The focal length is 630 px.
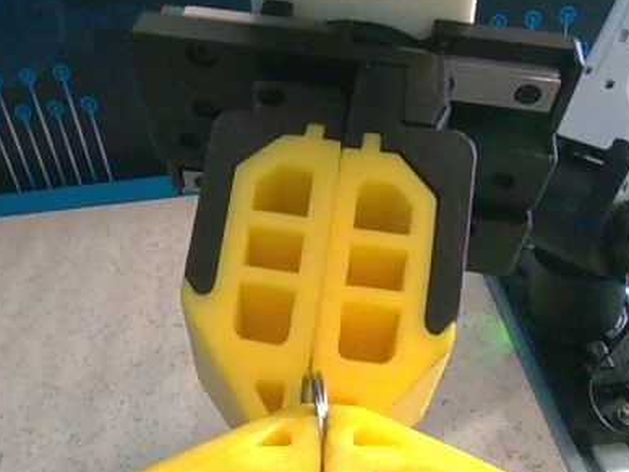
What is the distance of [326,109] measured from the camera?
12.8cm

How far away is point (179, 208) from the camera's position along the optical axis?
654 millimetres

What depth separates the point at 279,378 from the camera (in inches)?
4.28

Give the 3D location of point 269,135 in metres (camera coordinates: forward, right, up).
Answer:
(0.123, -0.009, 0.020)

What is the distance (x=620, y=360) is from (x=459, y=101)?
33.2 centimetres

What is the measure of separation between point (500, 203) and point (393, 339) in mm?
65

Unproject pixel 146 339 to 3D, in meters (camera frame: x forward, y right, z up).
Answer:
(0.499, -0.132, -0.081)

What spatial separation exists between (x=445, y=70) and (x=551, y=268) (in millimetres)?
310

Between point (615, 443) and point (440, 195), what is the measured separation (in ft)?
1.096

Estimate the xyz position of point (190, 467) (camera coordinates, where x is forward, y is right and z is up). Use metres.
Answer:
(0.073, -0.014, -0.026)

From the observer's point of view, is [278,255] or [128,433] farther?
[128,433]

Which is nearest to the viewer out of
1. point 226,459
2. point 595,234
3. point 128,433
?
point 226,459

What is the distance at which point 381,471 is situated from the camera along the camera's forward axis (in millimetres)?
72

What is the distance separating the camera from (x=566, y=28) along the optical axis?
633 millimetres

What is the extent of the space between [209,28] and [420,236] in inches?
2.49

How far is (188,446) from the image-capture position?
1.355 ft

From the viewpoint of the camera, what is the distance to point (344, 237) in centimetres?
11.6

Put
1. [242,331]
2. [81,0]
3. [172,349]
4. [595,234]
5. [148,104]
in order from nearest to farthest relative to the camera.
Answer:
[242,331]
[148,104]
[595,234]
[172,349]
[81,0]

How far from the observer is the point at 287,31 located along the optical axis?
0.135 meters

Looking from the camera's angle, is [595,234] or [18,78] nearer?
[595,234]

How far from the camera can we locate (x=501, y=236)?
0.541 ft

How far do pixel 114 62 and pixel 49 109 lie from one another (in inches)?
3.72

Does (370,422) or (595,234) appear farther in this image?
(595,234)
